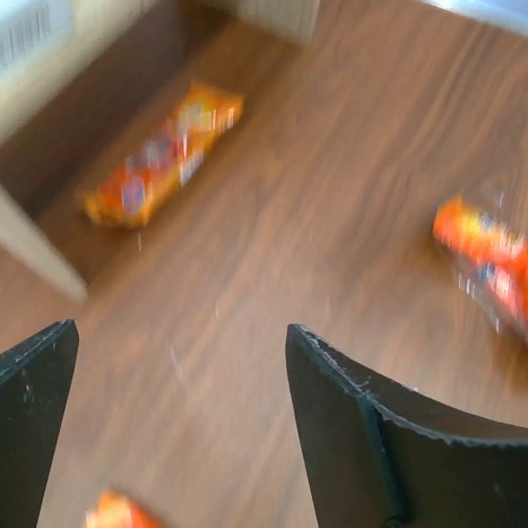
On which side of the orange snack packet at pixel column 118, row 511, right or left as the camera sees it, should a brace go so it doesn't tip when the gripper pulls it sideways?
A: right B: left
A
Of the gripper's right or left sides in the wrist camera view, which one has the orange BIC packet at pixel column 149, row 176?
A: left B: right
A
